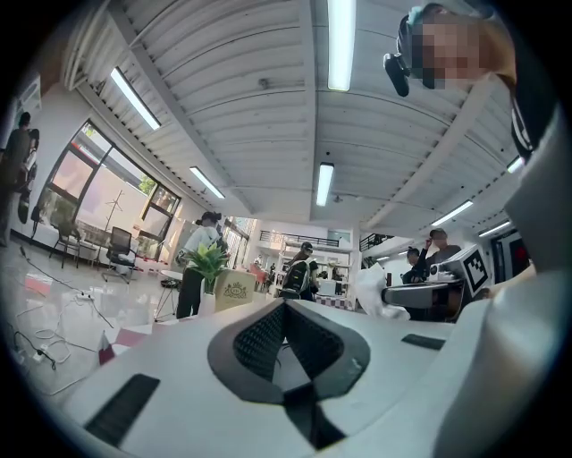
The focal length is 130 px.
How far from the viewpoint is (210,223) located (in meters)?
1.51

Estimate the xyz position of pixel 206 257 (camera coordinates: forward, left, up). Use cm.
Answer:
(42.8, 27.9, -10.1)

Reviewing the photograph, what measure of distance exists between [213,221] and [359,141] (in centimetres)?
232.7

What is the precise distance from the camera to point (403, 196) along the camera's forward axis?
88.70 inches

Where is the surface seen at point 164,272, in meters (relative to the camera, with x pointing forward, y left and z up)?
(1.339, 1.581, -0.568)

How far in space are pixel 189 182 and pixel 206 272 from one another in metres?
4.42

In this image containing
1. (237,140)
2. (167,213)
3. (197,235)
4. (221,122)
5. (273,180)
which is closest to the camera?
(197,235)

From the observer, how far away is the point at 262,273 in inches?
184.23

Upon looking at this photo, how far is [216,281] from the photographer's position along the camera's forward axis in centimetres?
48.0

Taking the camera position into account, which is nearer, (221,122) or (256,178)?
(221,122)

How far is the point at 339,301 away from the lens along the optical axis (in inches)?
72.39

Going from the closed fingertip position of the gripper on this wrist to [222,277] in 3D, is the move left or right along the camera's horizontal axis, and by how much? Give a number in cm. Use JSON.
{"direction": "left", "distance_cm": 26.4}

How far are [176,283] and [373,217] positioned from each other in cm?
564.3

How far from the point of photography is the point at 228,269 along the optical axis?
0.51m

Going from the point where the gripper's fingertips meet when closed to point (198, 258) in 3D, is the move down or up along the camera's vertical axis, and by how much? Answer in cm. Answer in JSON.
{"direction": "down", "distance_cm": 5.0}

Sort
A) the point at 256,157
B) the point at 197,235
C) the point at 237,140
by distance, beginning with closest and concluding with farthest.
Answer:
the point at 197,235 < the point at 237,140 < the point at 256,157

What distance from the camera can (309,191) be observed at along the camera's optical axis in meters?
2.84

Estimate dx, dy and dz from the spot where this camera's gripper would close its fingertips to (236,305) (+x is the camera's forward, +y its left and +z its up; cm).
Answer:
(38.4, 21.5, -26.5)

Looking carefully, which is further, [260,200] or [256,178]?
[260,200]

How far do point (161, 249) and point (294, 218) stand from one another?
4321 mm

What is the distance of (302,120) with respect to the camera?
1.55m

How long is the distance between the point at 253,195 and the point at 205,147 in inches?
72.25

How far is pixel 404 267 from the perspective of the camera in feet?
14.47

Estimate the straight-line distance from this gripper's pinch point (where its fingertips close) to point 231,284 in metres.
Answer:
0.49

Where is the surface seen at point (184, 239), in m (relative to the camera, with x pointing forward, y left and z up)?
(3.432, 3.017, -0.322)

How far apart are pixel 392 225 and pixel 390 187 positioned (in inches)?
84.14

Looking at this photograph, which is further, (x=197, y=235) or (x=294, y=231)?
(x=294, y=231)
